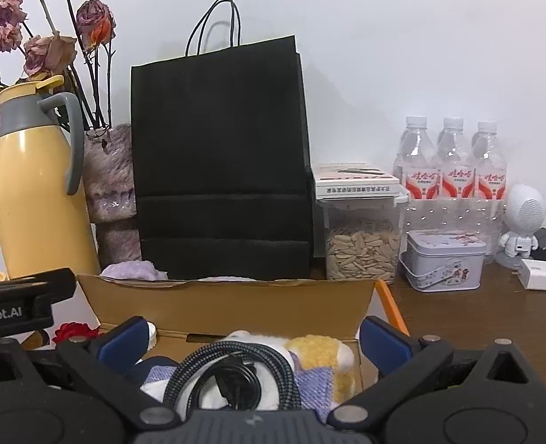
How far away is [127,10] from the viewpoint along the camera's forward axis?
0.483 meters

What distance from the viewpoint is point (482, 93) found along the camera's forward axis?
1.419ft

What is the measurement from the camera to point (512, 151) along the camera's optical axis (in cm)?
44.6

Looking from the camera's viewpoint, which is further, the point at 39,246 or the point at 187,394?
the point at 39,246

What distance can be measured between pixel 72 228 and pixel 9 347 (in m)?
0.345

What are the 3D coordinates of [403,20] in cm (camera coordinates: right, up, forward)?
(21.1, 32.1, 42.5)

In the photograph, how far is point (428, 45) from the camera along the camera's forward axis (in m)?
0.430

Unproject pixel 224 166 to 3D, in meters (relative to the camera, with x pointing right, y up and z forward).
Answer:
(-0.063, 0.072, 0.427)

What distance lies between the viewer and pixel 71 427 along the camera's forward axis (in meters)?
0.042

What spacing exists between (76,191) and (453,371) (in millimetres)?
408

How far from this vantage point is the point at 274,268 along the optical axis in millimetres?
442

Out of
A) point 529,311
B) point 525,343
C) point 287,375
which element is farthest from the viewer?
point 529,311

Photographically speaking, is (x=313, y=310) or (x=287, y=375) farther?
(x=313, y=310)

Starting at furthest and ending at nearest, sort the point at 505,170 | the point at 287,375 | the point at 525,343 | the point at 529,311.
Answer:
the point at 505,170 > the point at 529,311 > the point at 525,343 > the point at 287,375

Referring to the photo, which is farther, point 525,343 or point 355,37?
point 355,37

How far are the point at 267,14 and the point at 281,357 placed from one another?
19.57 inches

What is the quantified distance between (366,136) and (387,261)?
200 millimetres

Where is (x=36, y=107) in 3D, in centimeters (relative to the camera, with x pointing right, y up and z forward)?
(-28.9, 14.7, 31.5)

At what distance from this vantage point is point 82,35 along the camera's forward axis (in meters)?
0.333

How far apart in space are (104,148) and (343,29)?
0.408m

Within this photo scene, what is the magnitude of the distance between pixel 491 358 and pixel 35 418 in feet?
0.353

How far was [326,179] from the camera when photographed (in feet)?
1.200

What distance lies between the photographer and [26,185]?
0.309 metres
